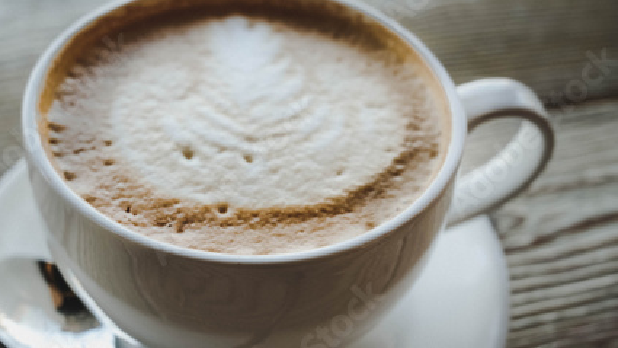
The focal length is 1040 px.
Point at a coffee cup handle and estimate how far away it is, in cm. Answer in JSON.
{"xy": [511, 155], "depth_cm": 26.3}
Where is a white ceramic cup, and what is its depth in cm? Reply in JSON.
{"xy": [288, 284], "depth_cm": 20.8}
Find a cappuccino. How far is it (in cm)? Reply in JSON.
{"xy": [245, 127], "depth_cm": 24.1}
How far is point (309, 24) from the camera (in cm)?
27.9
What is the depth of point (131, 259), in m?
0.21
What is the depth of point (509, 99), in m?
0.24
